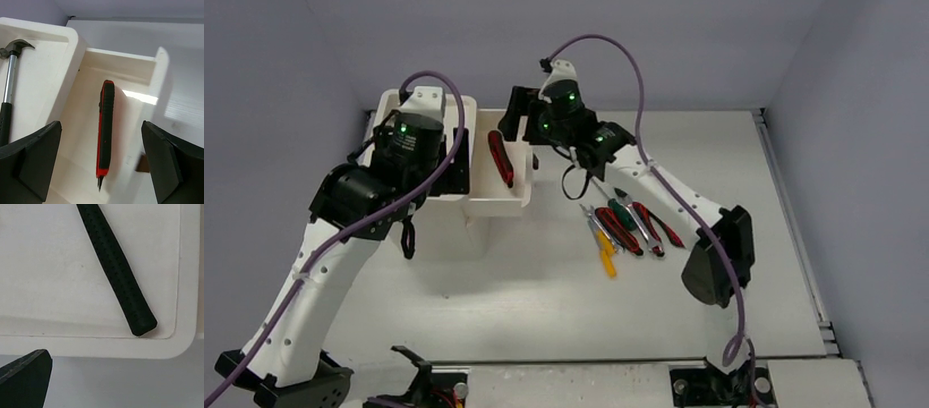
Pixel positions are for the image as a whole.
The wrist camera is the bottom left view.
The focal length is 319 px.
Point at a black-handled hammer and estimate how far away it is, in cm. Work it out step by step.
Location: (103, 243)
Edge pixels: (86, 230), (106, 221)
Size in the image = √((106 - 86)² + (230 - 221)²) = 22 px
Physical size ≈ 1.7 cm
Distance = focal length × physical size / size in the image = 319 × 1.7 / 22 = 24.6 cm
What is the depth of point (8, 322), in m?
0.259
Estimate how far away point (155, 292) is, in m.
0.250
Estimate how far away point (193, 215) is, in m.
0.246
